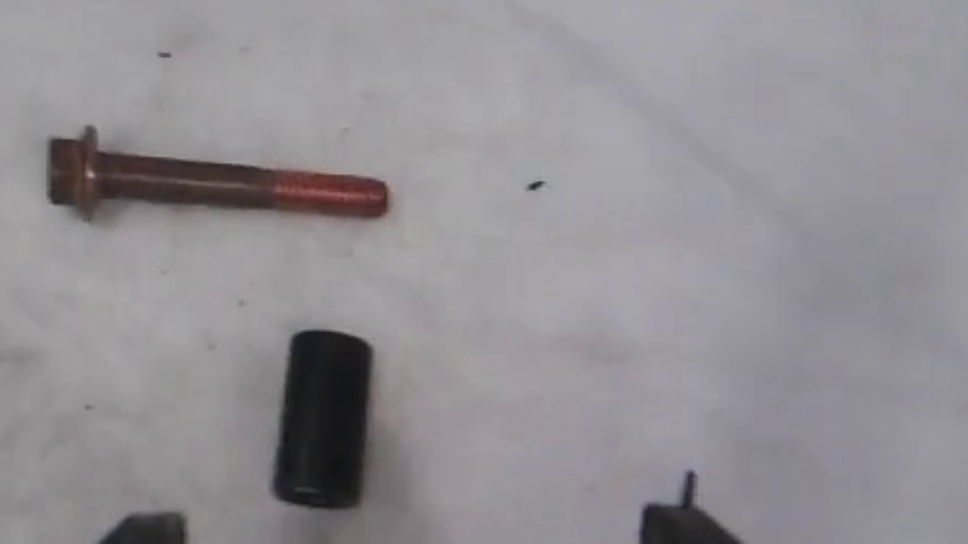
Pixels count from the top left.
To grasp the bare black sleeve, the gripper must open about 18 mm.
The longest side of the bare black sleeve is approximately 36 mm.
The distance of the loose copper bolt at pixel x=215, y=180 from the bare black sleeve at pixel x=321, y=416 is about 58 mm.
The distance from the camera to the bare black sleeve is 216 mm.
